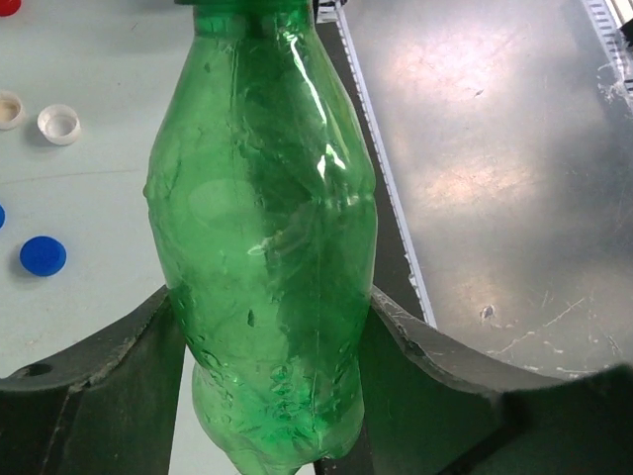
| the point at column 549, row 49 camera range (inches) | 20.8 |
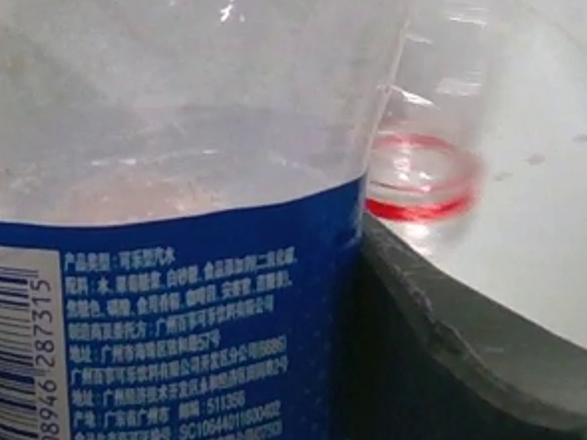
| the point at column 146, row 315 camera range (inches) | 3.8 |
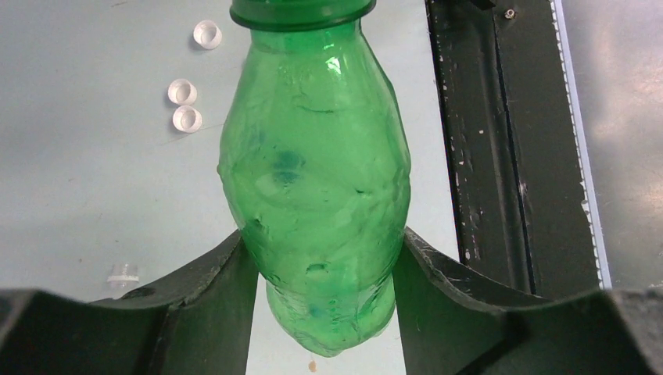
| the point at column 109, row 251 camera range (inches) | 16.3 |
